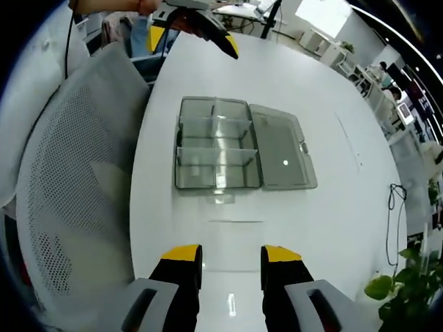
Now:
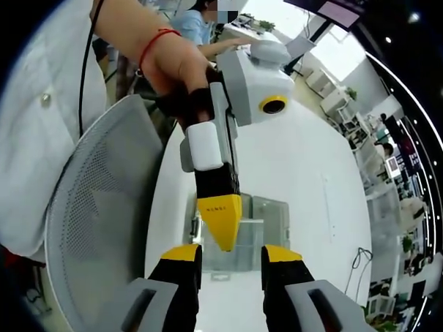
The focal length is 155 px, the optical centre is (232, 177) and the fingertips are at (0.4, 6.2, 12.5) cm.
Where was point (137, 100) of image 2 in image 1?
[119, 46]
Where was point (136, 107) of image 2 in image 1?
[118, 50]
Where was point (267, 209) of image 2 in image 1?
[273, 123]
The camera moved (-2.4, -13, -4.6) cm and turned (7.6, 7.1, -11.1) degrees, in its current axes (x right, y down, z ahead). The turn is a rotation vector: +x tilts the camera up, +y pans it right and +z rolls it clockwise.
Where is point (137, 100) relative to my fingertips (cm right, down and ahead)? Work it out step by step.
Same point in image 1: (119, 46)
Lens distortion: too large to triangulate
Depth by eye ≈ 19.5 cm
Right of the camera ≈ -15.4 cm
Down from the camera ≈ -12.5 cm
From the fingertips = (right, down, depth) − fingertips = (-15.4, -12.5, 19.5) − (0.4, 6.2, 12.5) = (-15.8, -18.7, 7.0) cm
Between the fingers? no
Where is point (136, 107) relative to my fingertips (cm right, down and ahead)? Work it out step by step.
Same point in image 1: (118, 50)
Lens distortion: too large to triangulate
Depth by eye ≈ 19.9 cm
Right of the camera ≈ -15.6 cm
Down from the camera ≈ -11.5 cm
From the fingertips = (right, down, depth) − fingertips = (-15.6, -11.5, 19.9) − (0.4, 6.2, 12.5) = (-16.0, -17.7, 7.4) cm
Between the fingers? no
